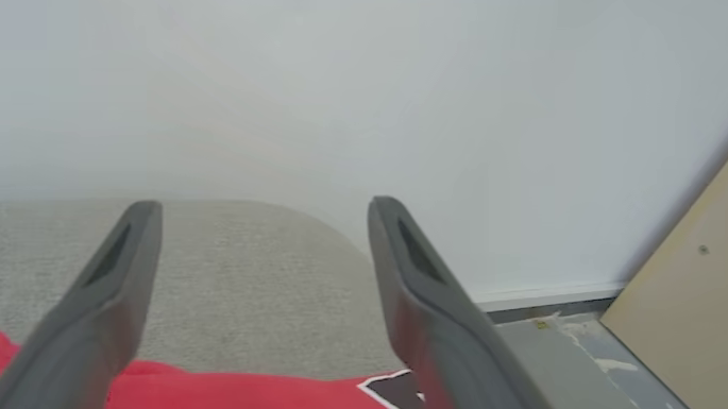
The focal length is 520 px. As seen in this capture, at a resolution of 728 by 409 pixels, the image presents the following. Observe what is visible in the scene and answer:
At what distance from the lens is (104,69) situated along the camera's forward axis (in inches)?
14.07

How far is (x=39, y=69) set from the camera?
1.092ft

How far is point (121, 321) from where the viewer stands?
0.077 m

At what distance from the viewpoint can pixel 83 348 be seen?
0.067 m

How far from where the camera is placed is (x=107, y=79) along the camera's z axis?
363 millimetres

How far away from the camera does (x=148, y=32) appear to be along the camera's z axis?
35.6 centimetres

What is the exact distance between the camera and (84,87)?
358 millimetres
